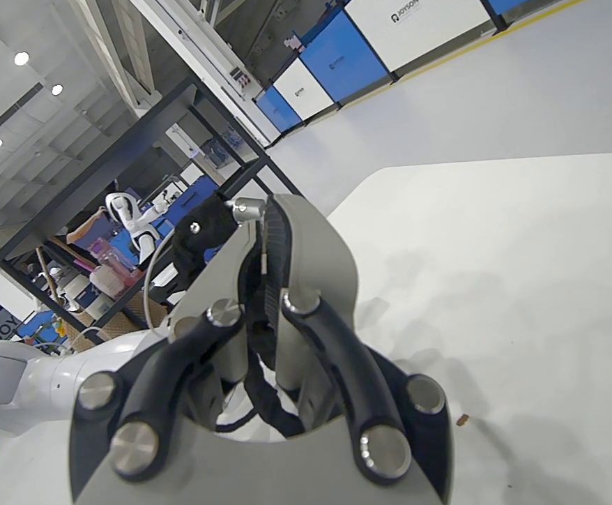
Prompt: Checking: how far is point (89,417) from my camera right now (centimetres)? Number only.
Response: 6.4

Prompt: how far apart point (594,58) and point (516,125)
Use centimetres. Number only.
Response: 61.9

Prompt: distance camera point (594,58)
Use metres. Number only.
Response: 1.853

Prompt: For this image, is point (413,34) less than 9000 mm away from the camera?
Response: Yes.

